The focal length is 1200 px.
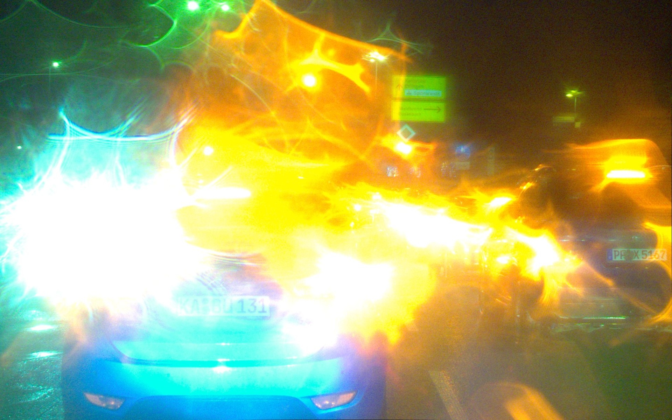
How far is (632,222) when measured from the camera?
33.5ft

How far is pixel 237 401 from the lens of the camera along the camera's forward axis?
6.03 metres

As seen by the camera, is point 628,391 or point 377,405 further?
point 628,391

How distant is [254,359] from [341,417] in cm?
53

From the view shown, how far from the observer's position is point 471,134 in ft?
152

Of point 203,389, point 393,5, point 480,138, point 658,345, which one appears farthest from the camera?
point 393,5

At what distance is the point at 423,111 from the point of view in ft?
165

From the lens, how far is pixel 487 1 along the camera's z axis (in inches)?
1955

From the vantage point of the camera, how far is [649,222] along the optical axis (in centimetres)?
1021

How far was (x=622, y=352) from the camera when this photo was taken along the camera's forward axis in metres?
10.2

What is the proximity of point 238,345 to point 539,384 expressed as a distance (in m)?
4.30

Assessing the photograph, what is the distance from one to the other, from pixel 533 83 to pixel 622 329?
36714 mm

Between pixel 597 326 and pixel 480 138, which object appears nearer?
pixel 597 326

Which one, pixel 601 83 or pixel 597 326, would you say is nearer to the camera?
pixel 597 326

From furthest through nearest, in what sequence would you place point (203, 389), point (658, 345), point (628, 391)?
point (658, 345)
point (628, 391)
point (203, 389)

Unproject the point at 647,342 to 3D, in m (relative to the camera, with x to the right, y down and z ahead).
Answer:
(2.64, 1.14, 10.11)

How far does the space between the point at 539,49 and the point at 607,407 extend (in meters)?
42.6

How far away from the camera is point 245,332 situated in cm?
609

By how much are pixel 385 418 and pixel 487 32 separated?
4484 cm

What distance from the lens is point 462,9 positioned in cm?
4971

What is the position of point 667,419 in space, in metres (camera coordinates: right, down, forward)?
(2.27, 1.44, 8.15)

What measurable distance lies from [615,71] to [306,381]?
145ft

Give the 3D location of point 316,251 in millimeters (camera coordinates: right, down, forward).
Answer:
(-88, 236, 6168)
